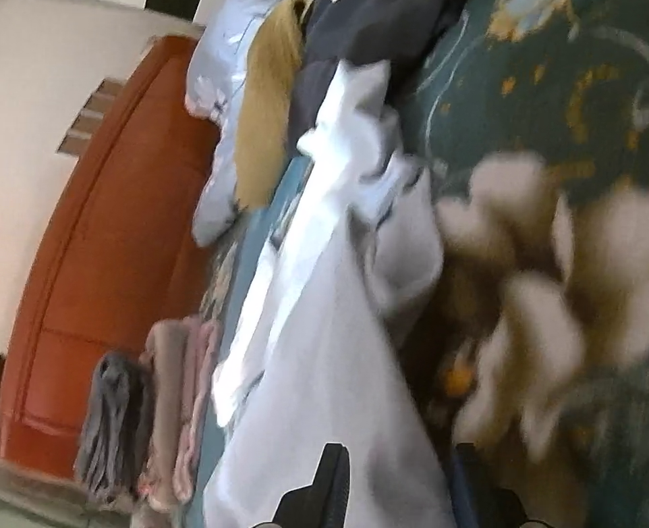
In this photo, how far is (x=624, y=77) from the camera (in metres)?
0.099

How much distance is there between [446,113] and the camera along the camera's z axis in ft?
0.696

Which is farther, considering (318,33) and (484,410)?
(318,33)

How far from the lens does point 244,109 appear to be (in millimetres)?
627

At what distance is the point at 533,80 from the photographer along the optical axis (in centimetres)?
14.5

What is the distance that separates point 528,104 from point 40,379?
134.2 centimetres

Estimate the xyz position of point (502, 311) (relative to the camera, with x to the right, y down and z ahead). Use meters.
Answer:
(0.056, 0.014, 0.121)

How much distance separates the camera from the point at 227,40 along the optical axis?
3.366 ft

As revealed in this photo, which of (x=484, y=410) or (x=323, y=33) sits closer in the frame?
(x=484, y=410)

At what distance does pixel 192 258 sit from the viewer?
4.322ft

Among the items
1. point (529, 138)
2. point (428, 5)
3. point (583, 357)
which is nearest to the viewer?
point (583, 357)

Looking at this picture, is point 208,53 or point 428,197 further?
point 208,53

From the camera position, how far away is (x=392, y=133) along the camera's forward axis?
0.784ft

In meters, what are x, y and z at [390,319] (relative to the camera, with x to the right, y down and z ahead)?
(0.026, 0.021, 0.160)

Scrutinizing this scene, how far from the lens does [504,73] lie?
16.8 cm

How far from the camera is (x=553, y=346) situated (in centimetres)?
9.7

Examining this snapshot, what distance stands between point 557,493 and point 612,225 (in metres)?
0.072

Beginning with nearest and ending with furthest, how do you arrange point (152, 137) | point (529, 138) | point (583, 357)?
point (583, 357)
point (529, 138)
point (152, 137)

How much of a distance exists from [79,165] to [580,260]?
1.581 m

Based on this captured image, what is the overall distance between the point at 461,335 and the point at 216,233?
1.090 m

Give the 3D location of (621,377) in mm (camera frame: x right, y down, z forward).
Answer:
(67, 23, 74)

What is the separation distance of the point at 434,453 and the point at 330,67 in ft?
1.233

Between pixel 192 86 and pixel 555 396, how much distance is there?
4.835 feet
